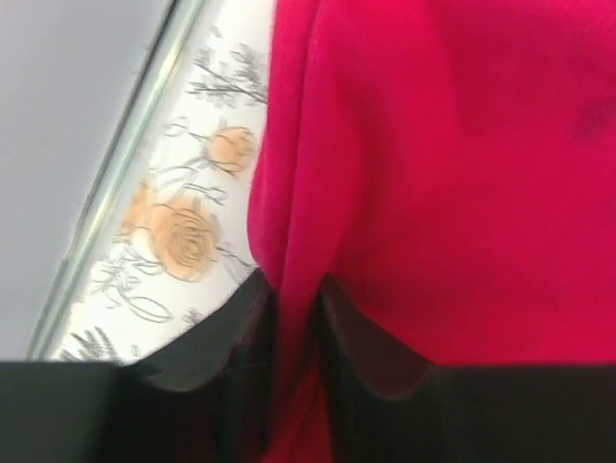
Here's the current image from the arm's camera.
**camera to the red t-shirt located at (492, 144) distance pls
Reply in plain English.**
141mm, roughly.

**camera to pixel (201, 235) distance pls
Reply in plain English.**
179mm, roughly.

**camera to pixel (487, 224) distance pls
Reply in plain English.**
143mm, roughly.

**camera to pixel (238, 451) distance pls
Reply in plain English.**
74mm, roughly.

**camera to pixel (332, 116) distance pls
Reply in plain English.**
130mm, roughly.

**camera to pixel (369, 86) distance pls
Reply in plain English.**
131mm, roughly.

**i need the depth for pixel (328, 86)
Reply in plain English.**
Close to 129mm.

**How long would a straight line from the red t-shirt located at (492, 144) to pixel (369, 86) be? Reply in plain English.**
roughly 41mm

